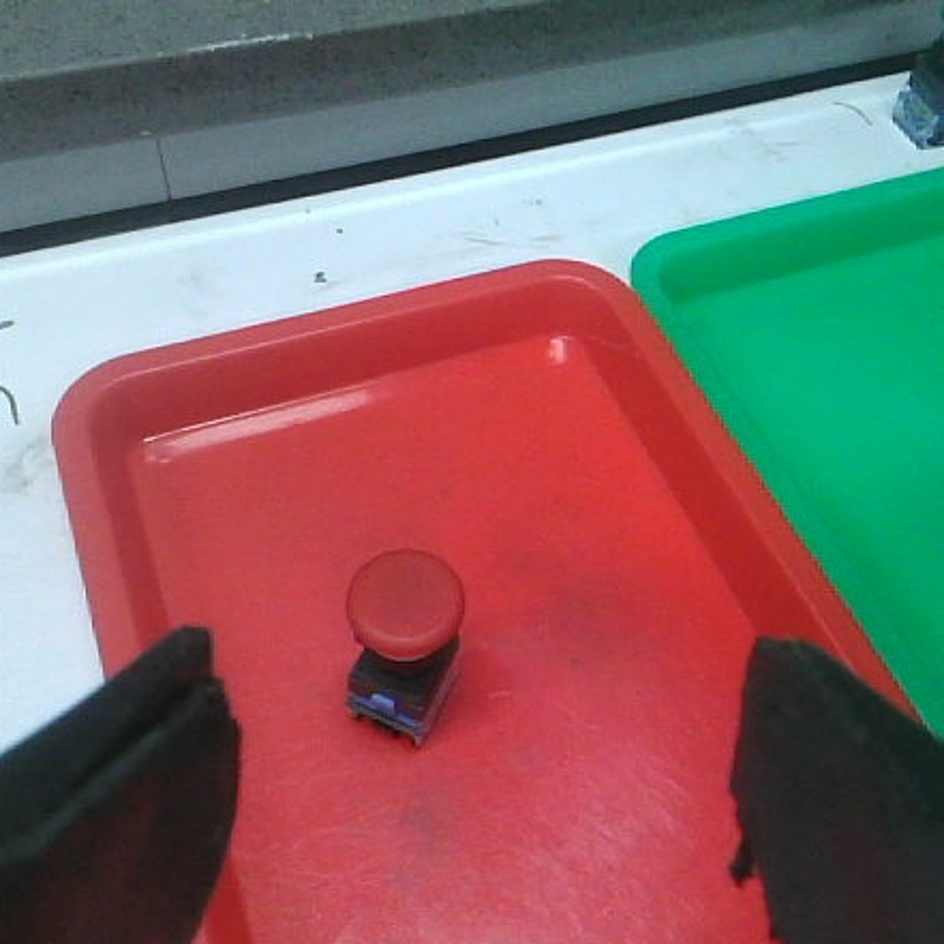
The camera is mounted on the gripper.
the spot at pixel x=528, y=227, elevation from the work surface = 0.0 centimeters
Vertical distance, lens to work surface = 36.5 centimeters
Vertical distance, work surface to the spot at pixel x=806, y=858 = 26.6 centimeters
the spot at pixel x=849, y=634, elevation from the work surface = 2.5 centimeters
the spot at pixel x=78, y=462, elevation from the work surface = 2.8 centimeters
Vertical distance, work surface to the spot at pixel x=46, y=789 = 28.8 centimeters
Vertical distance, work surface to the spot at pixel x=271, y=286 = 0.0 centimeters
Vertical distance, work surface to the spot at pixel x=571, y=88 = 3.4 centimeters
